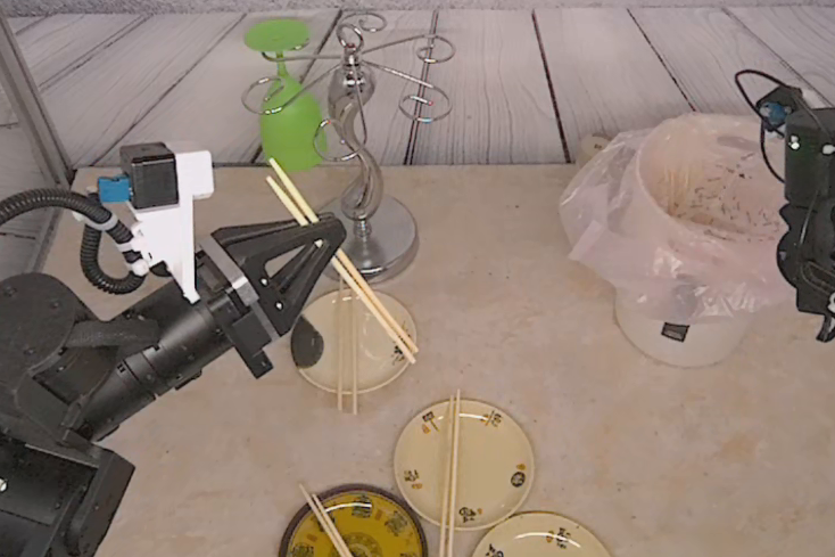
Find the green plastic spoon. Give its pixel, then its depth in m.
(292, 113), 1.036 m
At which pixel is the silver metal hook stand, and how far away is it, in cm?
(358, 44), 91.0 cm
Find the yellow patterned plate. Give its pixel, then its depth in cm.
(385, 541), 88.6 cm
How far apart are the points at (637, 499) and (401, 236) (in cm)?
44.6
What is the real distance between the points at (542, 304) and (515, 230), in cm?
12.6
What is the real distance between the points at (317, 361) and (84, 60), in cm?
51.0
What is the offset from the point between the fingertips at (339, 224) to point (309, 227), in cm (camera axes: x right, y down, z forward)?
-1.7, 0.2, -1.7
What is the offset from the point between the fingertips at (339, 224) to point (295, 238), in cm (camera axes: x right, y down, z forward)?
-2.6, 0.9, -2.2
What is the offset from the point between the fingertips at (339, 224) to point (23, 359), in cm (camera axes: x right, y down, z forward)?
-14.5, 6.8, -13.7
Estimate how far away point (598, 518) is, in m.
0.904
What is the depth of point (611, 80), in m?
1.162
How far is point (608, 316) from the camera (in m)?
1.065
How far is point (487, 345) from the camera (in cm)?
104.8
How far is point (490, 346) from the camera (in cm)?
104.8
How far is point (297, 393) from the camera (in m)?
1.000
